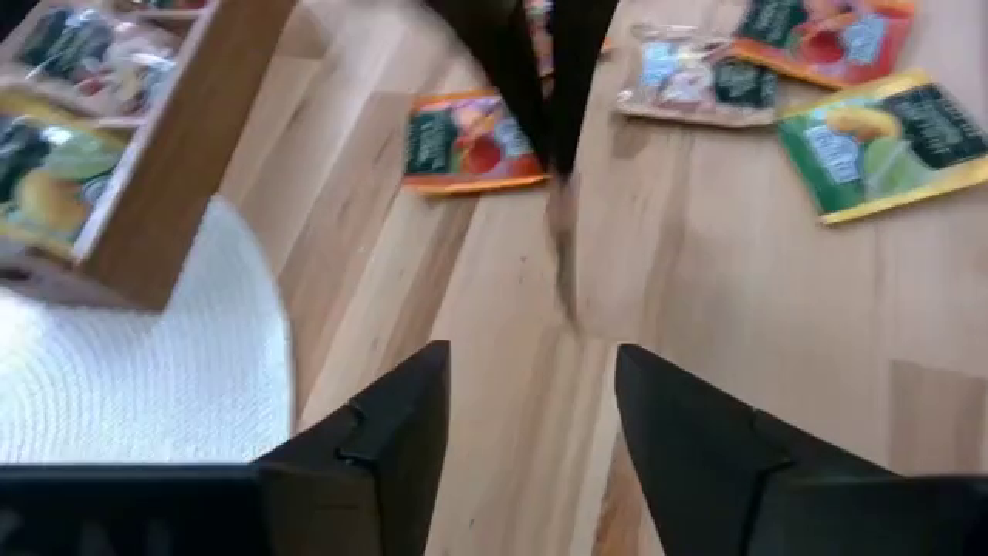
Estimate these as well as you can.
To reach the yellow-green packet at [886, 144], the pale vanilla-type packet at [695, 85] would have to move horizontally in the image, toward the right.
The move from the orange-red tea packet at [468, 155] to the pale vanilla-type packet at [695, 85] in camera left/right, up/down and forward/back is 115 mm right, 34 mm up and 5 mm back.
